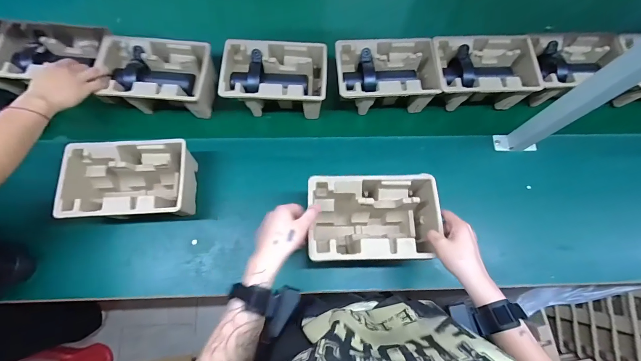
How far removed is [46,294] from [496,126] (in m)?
1.127

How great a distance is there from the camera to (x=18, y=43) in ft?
2.289

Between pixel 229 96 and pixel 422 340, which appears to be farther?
pixel 229 96

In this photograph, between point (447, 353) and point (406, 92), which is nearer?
point (447, 353)

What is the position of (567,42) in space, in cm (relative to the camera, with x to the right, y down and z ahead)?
(57.1, -31.9, 69.7)

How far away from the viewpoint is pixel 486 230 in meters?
1.638

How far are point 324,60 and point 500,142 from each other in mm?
459

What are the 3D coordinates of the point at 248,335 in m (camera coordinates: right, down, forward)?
(-0.091, 0.195, 0.380)

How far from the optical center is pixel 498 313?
402 mm

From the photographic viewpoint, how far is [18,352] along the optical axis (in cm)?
94.9

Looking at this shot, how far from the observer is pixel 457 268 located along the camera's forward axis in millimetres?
447

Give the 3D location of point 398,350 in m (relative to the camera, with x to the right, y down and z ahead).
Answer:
(0.071, 0.156, 0.276)

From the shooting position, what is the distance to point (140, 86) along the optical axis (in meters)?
0.628

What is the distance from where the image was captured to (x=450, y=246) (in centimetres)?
45.9

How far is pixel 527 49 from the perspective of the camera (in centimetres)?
67.3

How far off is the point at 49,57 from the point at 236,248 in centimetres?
61.3

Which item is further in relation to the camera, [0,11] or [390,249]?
[0,11]

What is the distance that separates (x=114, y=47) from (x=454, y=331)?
822 millimetres

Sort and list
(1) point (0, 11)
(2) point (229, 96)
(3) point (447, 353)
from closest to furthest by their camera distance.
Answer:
(3) point (447, 353), (2) point (229, 96), (1) point (0, 11)

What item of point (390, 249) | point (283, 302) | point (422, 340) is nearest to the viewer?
point (422, 340)

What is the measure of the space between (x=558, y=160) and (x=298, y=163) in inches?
41.29

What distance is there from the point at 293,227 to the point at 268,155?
260 millimetres

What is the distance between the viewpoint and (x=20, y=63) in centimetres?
64.4
